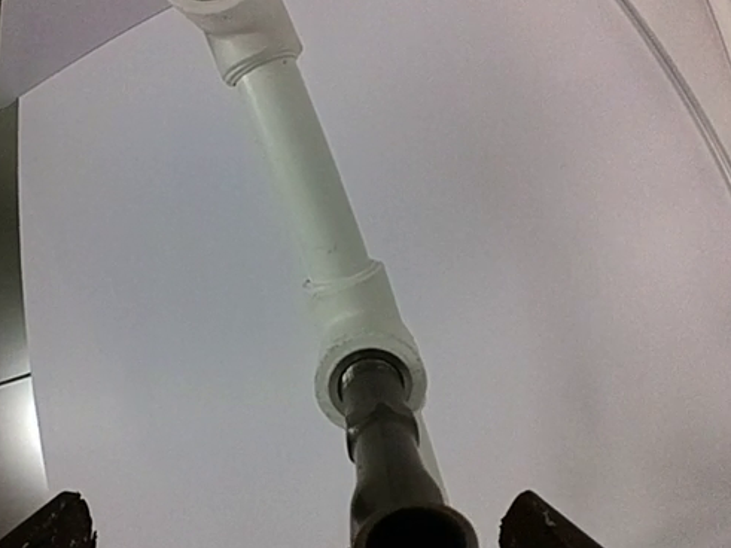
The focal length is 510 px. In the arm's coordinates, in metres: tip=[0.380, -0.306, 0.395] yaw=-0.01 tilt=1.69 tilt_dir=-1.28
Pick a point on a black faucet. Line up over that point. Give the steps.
Black faucet: at (392, 475)
Spot straight below the gripper: (372, 511)
Error right in the image ≈ -0.001 m
Error up in the image ≈ -0.007 m, ignoring height (the point only appears above the landing spot because of the viewpoint)
Image right, in the arm's axes = (cos(yaw), sin(yaw)) = (cos(-0.01), sin(-0.01)) = (1.000, -0.010)
Image up, in the arm's axes = (-sin(yaw), cos(yaw)) = (0.010, 1.000)
Move = error right * image right + error up * image up = -0.001 * (1.000, -0.010) + (-0.007) * (0.010, 1.000) = (-0.001, -0.007) m
New position = tip + move = (0.380, -0.306) + (-0.001, -0.007) = (0.379, -0.313) m
Distance to move = sqrt((-0.001)^2 + (-0.007)^2) = 0.007 m
Lined up to begin with (within 0.02 m)? 0.007 < 0.02, so yes
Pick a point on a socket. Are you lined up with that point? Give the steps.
Socket: at (361, 319)
Spot straight below the gripper: (372, 511)
Error right in the image ≈ 0.038 m, ignoring height (the point only appears left of the landing spot because of the viewpoint)
Error up in the image ≈ -0.082 m, ignoring height (the point only appears above the landing spot because of the viewpoint)
Image right, in the arm's axes = (cos(yaw), sin(yaw)) = (cos(-0.01), sin(-0.01)) = (1.000, -0.010)
Image up, in the arm's axes = (-sin(yaw), cos(yaw)) = (0.010, 1.000)
Move = error right * image right + error up * image up = 0.038 * (1.000, -0.010) + (-0.082) * (0.010, 1.000) = (0.037, -0.082) m
New position = tip + move = (0.380, -0.306) + (0.037, -0.082) = (0.417, -0.388) m
Distance to move = sqrt(0.037^2 + (-0.082)^2) = 0.090 m
Lined up (within 0.02 m)? 0.090 >= 0.02, so no
